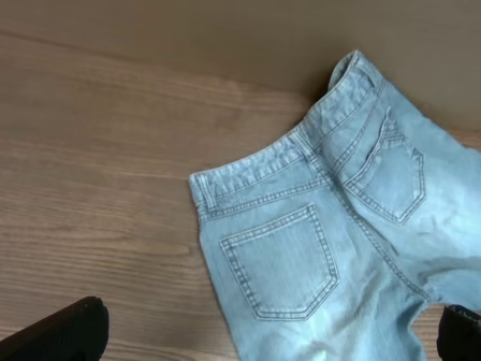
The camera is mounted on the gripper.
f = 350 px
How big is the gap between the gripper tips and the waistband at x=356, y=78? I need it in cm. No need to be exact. 36 centimeters
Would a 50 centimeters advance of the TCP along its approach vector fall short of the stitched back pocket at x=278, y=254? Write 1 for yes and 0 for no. 0
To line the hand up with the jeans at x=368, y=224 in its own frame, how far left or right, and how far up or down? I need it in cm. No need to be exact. Right by 13 centimeters; down by 18 centimeters
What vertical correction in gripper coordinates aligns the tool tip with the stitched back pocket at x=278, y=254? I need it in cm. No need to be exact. Down by 21 centimeters
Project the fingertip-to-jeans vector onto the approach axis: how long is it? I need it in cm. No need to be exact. 35 centimeters
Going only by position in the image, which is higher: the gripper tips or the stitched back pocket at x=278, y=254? The stitched back pocket at x=278, y=254
